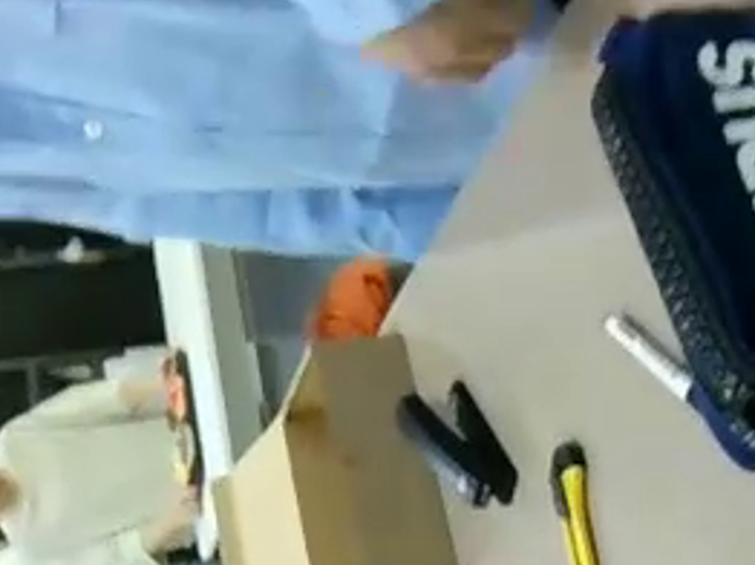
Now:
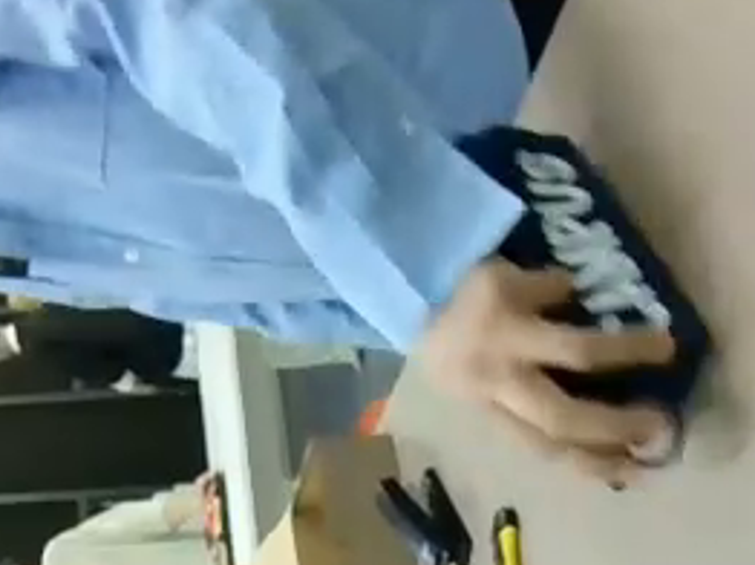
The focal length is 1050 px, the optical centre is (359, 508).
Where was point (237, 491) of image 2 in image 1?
[201, 368]
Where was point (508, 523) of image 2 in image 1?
[573, 462]
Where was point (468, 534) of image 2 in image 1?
[512, 465]
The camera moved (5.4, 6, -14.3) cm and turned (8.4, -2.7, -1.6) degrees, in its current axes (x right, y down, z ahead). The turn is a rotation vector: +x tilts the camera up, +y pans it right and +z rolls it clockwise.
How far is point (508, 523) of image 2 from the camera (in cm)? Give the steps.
In image 1: (573, 462)
Lens distortion: small
Corrected for the turn = (573, 462) rotated by (-8.4, 2.7, 1.6) degrees = (625, 624)
Disparity in x = 625 - 508 = 117 px
Pixels from centre = 625 - 359 = 266 px
Depth = (focal length * move right - pixels from centre * move ahead) / disparity = (1050 * 5.4 - 266 * (-14.3)) / 117 = (5670 - (-3803.8)) / 117 = 9473.8 / 117 = 81.0 cm
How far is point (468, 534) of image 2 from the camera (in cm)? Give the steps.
In image 1: (512, 465)
Lens distortion: small
Corrected for the turn = (512, 465) rotated by (-8.4, 2.7, 1.6) degrees = (563, 625)
Disparity in x = 563 - 468 = 95 px
Pixels from centre = 563 - 359 = 204 px
Depth = (focal length * move right - pixels from centre * move ahead) / disparity = (1050 * 5.4 - 204 * (-14.3)) / 95 = (5670 - (-2917.2)) / 95 = 8587.2 / 95 = 90.4 cm
